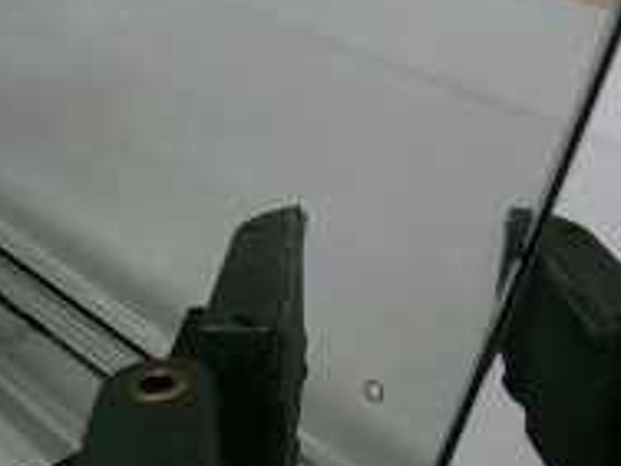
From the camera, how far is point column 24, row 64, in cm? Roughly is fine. roughly 15 centimeters
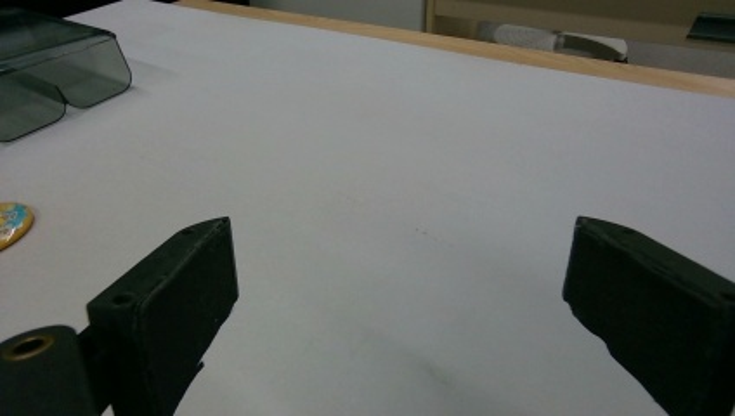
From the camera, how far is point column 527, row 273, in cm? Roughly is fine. roughly 18 centimeters
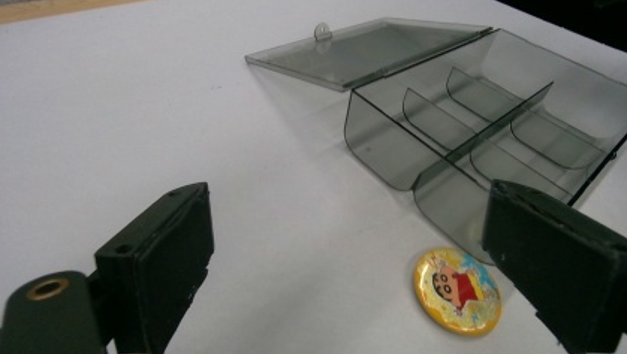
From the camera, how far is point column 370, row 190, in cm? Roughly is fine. roughly 20 centimeters
